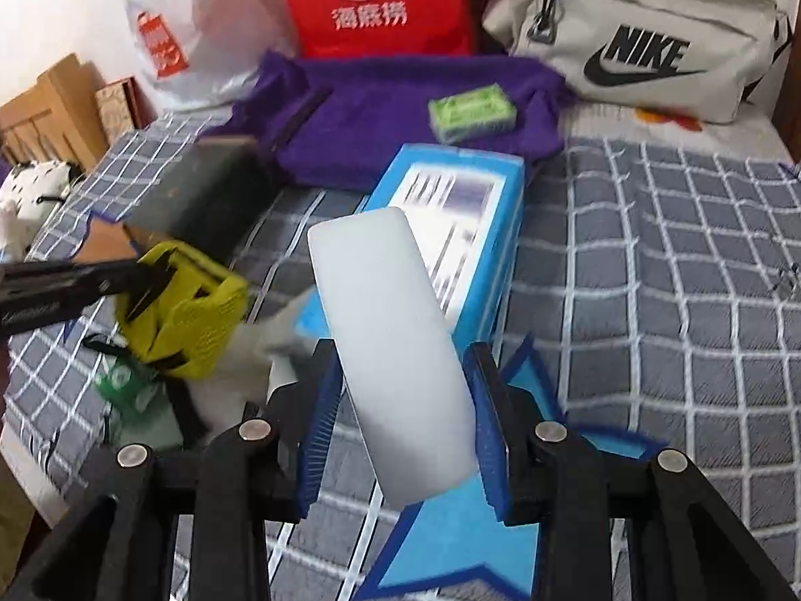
the move from the green packet near (478, 112) to the white foam block near (407, 385) in camera left/right, up/down, forward/back? Round it.
Left by 3 in, down by 6 in, back by 10 in.
Is the white foam block near (407, 385) narrower than a width of 2 in? Write 1 for yes and 0 for no.
1
